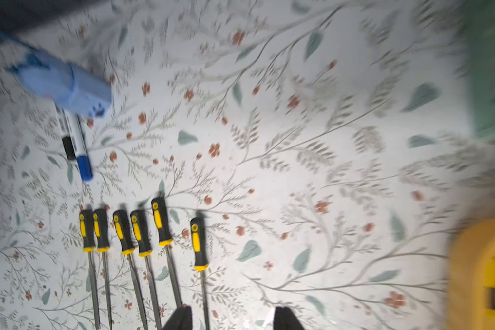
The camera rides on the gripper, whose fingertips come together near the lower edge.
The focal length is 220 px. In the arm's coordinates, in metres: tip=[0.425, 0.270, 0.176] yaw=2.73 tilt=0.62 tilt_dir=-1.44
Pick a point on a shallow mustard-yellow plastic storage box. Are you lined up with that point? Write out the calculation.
Shallow mustard-yellow plastic storage box: pixel (483, 277)
Going straight down, the gripper lands at: (287, 247)
Offset right in the image: about 0.135 m
Offset up in the image: about 0.002 m
Image right, in the arm's axes = (cos(yaw), sin(yaw)) = (cos(2.73), sin(2.73)) = (-0.916, 0.400)
Image up, in the arm's axes = (-sin(yaw), cos(yaw)) = (-0.400, -0.916)
Move = offset right * image right + offset up * image up = 0.135 * (-0.916, 0.400) + 0.002 * (-0.400, -0.916) = (-0.124, 0.052) m
Target = tip + move = (0.425, 0.270) + (-0.124, 0.052) = (0.301, 0.322) m
Distance to move = sqrt((-0.124)^2 + 0.052^2) = 0.134 m
Lined up (within 0.02 m)? 0.134 >= 0.02, so no
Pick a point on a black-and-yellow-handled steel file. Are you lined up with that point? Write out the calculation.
Black-and-yellow-handled steel file: pixel (121, 222)
Going straight down, the gripper lands at: (287, 247)
Offset right in the image: about -0.239 m
Offset up in the image: about 0.022 m
Image right, in the arm's axes = (cos(yaw), sin(yaw)) = (cos(2.73), sin(2.73)) = (-0.916, 0.400)
Image up, in the arm's axes = (-sin(yaw), cos(yaw)) = (-0.400, -0.916)
Move = offset right * image right + offset up * image up = -0.239 * (-0.916, 0.400) + 0.022 * (-0.400, -0.916) = (0.210, -0.116) m
Target = tip + move = (0.425, 0.270) + (0.210, -0.116) = (0.635, 0.154) m
Distance to move = sqrt(0.210^2 + (-0.116)^2) = 0.240 m
Lined up (within 0.02 m)? 0.240 >= 0.02, so no
